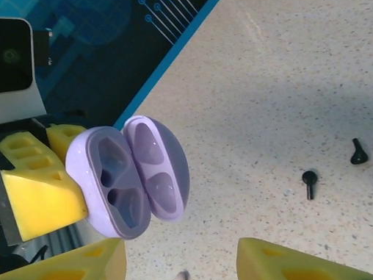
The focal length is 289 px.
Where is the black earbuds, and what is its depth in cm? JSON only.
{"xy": [310, 182], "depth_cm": 31.0}
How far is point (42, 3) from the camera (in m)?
0.607
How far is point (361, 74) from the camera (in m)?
0.346
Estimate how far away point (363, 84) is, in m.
0.337
